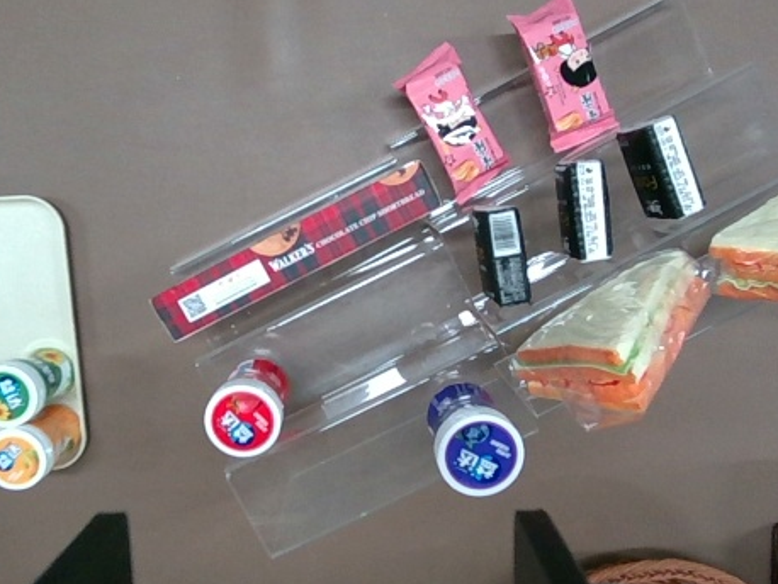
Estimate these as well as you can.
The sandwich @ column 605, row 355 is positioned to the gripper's right.
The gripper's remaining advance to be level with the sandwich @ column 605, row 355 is 22.6 centimeters.
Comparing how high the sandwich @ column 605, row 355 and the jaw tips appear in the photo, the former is higher.
